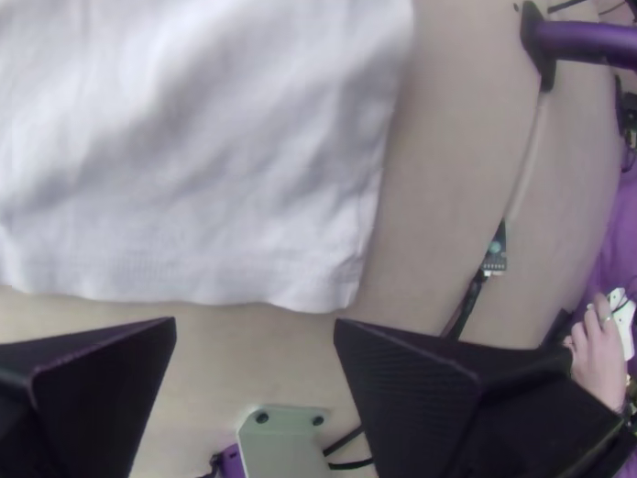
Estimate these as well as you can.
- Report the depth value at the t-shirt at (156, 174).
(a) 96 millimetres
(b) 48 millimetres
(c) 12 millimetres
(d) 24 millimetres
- a
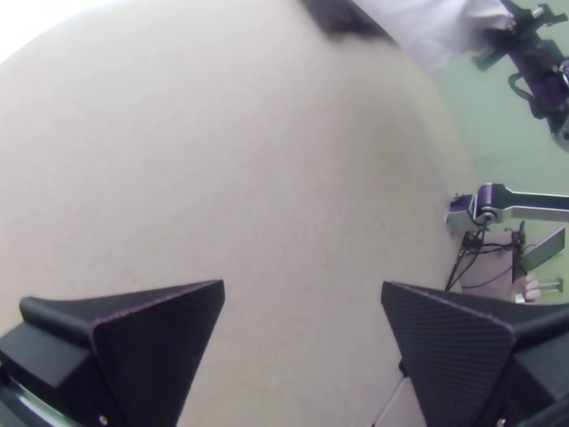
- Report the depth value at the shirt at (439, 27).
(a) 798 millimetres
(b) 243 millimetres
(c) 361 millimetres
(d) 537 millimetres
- b
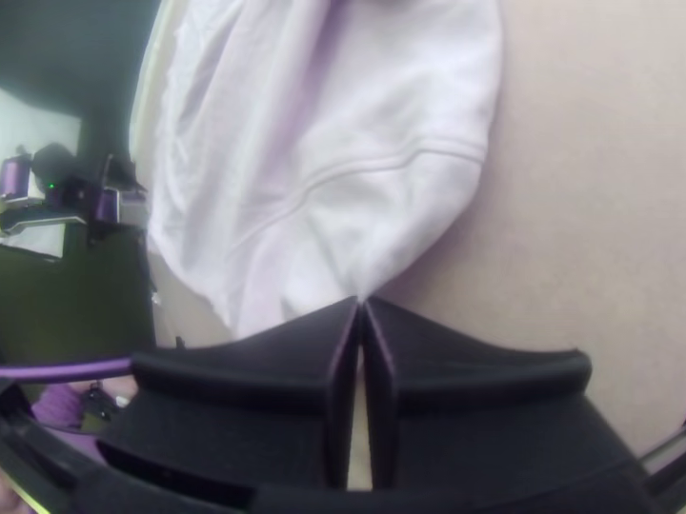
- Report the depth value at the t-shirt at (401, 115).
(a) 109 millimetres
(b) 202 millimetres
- a
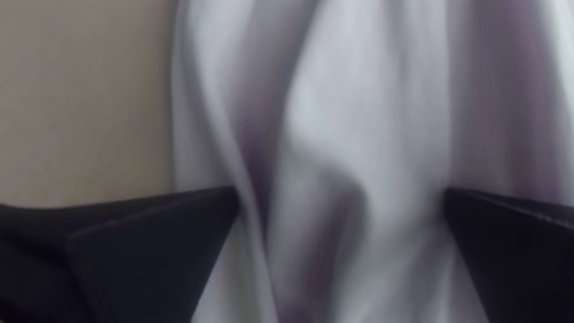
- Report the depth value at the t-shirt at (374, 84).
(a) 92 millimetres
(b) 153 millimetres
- a
